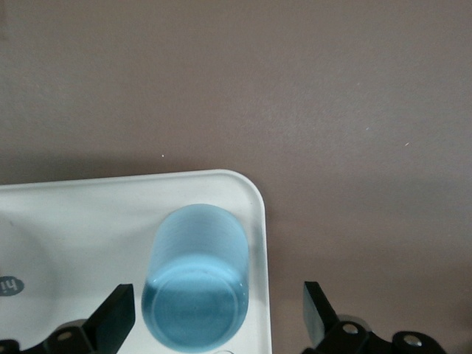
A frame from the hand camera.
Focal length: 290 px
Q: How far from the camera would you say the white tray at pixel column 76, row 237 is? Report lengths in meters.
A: 0.216
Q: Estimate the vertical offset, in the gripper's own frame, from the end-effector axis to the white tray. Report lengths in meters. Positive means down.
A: -0.014
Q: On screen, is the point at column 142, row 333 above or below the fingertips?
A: below
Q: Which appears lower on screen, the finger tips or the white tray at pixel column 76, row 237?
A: the finger tips
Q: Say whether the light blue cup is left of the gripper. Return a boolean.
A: true
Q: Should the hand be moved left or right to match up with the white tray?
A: left
